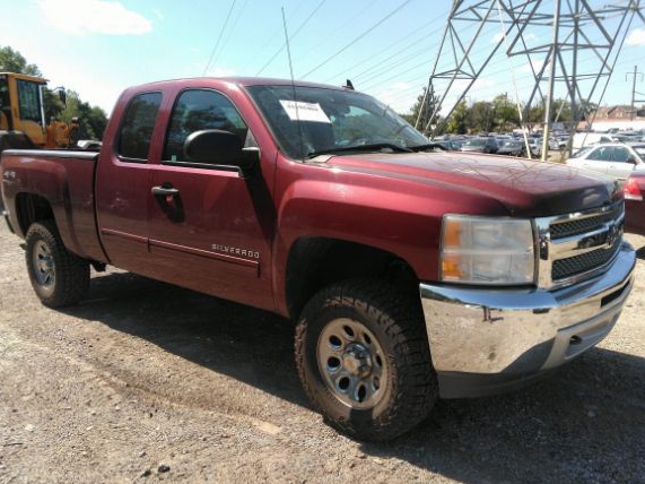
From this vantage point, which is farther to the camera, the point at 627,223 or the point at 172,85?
the point at 627,223

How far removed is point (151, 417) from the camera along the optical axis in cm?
332

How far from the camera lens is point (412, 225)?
2.59 meters

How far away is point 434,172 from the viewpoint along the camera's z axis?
9.33 ft

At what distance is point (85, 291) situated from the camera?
5.36 meters

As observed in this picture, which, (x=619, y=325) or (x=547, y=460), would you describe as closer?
(x=547, y=460)

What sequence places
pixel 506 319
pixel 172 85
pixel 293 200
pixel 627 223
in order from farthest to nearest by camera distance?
pixel 627 223, pixel 172 85, pixel 293 200, pixel 506 319

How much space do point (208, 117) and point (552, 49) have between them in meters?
15.6

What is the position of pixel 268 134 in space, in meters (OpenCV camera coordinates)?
(-0.31, -0.62, 3.34)

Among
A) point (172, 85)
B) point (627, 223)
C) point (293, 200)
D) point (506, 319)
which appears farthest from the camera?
point (627, 223)

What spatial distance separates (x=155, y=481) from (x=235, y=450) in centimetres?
42

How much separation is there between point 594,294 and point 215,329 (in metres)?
3.04

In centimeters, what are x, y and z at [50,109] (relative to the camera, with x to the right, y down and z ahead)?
(-886, -432, 1903)

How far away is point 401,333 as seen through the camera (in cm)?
271

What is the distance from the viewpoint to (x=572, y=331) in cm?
260

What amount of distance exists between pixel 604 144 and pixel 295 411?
492 inches

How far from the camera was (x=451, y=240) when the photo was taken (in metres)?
2.49

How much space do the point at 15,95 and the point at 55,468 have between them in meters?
15.3

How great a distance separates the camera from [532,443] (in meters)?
2.97

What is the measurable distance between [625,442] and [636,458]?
0.15 meters

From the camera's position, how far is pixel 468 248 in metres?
2.48

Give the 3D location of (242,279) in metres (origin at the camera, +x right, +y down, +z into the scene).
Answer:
(-0.48, 0.23, 3.46)

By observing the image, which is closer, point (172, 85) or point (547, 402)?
point (547, 402)
